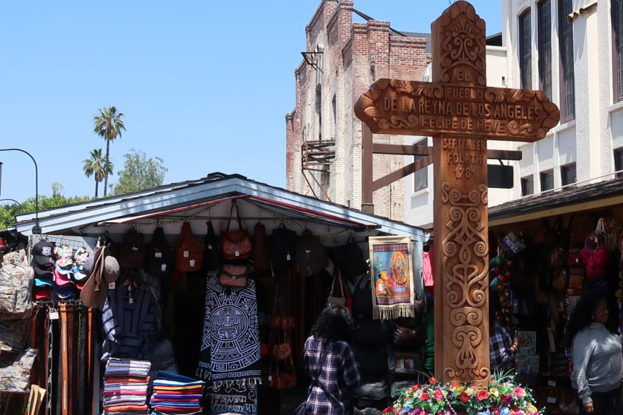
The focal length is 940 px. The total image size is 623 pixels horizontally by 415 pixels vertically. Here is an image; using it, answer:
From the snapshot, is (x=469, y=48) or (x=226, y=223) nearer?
(x=469, y=48)

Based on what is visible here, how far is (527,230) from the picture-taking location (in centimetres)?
1276

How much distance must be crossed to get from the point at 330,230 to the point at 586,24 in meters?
11.4

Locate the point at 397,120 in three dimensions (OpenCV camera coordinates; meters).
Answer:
(0.65, -0.65, 7.07)

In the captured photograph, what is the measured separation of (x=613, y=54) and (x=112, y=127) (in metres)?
55.7

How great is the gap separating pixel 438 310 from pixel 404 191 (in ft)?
73.8

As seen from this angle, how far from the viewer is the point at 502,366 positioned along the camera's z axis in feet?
37.4

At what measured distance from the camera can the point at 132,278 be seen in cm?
962

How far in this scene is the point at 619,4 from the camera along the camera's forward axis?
1848cm

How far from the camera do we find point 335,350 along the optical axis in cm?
827

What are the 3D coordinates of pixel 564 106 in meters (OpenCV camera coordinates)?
(5.68, -2.27, 20.67)

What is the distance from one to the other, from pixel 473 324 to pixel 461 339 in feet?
0.51

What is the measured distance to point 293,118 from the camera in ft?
144

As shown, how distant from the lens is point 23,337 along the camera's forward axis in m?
10.6

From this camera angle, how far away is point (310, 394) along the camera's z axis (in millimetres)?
8355

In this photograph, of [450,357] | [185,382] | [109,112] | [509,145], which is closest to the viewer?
[450,357]

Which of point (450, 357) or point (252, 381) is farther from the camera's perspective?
point (252, 381)

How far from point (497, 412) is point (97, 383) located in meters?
4.52

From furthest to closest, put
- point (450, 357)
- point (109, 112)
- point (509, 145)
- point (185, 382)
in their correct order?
point (109, 112) → point (509, 145) → point (185, 382) → point (450, 357)

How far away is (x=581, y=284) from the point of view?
10.7 metres

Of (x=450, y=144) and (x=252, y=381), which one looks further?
(x=252, y=381)

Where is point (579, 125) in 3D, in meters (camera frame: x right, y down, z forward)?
(5.77, -1.77, 19.74)

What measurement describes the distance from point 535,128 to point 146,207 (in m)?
3.96
